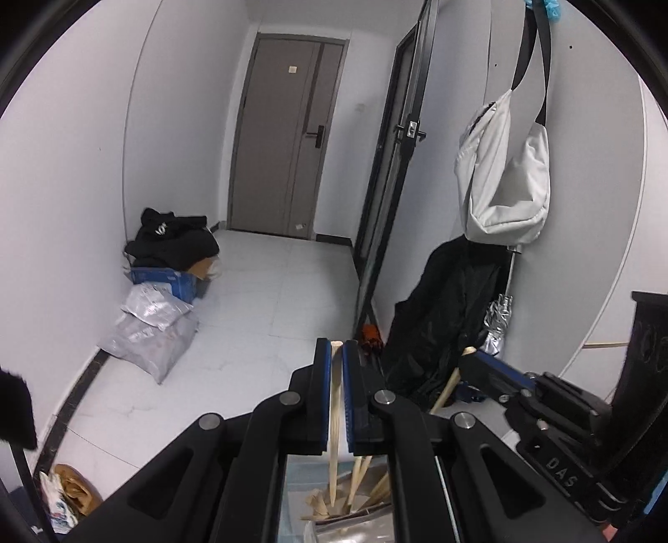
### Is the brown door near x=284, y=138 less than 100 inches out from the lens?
Yes

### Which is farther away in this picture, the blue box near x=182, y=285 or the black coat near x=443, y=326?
The blue box is more distant.

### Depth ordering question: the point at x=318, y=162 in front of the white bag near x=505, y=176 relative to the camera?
No

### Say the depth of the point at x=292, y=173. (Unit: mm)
Estimated at 2161 millimeters.

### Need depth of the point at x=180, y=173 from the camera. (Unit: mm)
That's 1319 millimeters.

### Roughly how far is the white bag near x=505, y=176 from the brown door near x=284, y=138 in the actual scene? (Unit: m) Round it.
About 2.09 meters, straight-line.

